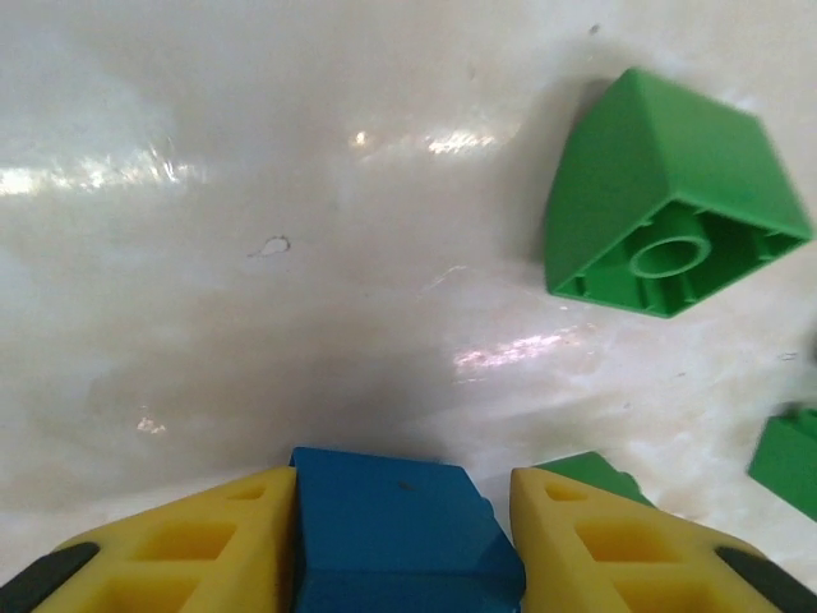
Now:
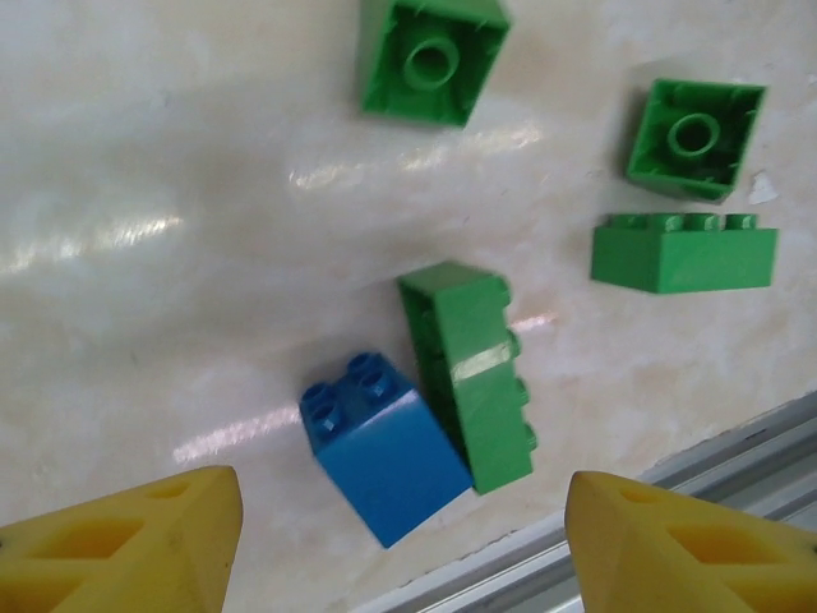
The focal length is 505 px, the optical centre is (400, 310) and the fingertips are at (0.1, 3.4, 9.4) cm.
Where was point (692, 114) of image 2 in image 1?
out of view
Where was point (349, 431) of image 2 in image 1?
out of view
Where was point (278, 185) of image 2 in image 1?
[417, 357]
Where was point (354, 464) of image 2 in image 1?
out of view
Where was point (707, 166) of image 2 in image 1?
out of view
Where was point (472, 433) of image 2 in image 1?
out of view
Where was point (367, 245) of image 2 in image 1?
[505, 431]
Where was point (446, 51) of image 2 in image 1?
[701, 247]
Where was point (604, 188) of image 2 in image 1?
[794, 372]
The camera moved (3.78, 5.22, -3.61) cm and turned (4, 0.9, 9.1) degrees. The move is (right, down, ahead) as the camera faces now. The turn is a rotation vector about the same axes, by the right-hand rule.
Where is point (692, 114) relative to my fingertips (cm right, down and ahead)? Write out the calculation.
In image 1: out of view, so can't triangulate
Depth ≈ 15.8 cm
Right of the camera ≈ 9.3 cm
Down from the camera ≈ -6.2 cm
From the fingertips = (right, down, depth) - fingertips = (9.3, -6.2, 15.8) - (0.1, 3.4, 9.4) = (9.2, -9.6, 6.4) cm
Would the fingertips close on that exact spot? no
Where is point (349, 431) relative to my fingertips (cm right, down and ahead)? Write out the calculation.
In image 1: out of view, so can't triangulate
Depth ≈ 13.0 cm
Right of the camera = (x - centre x) · depth / focal length = (349 - 400) · 13.0 / 505 = -1.3 cm
Down from the camera = (y - centre y) · depth / focal length = (431 - 310) · 13.0 / 505 = 3.1 cm
From the fingertips = (right, down, depth) - fingertips = (-1.3, 3.1, 13.0) - (0.1, 3.4, 9.4) = (-1.4, -0.3, 3.6) cm
Would the fingertips close on that exact spot? no
